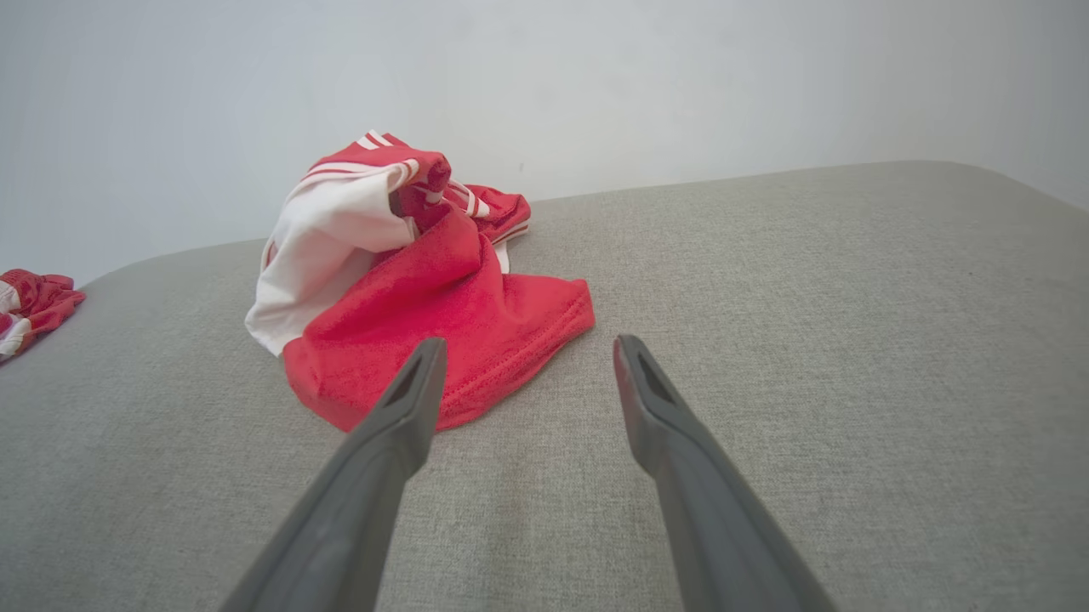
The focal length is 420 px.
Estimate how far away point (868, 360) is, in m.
0.192
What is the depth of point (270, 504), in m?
0.187
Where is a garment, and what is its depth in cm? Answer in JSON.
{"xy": [384, 277], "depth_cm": 22.1}
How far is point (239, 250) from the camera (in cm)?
45.4
